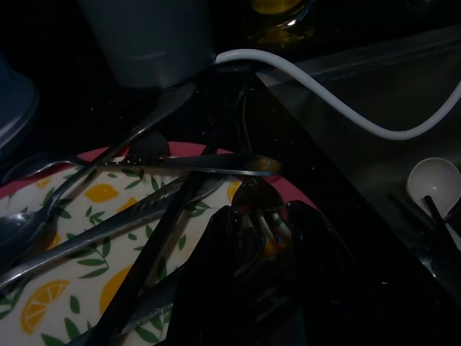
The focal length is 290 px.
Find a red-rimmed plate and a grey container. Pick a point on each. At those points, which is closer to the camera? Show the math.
Red-rimmed plate: at (73, 289), depth ≈ 11.9 cm
Grey container: at (150, 36), depth ≈ 24.2 cm
Depths: 11.9 < 24.2
Closer to the camera: red-rimmed plate
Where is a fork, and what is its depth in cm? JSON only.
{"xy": [253, 196], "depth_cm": 13.2}
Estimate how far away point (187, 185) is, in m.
0.140
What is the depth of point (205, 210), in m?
0.138
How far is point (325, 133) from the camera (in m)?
0.331
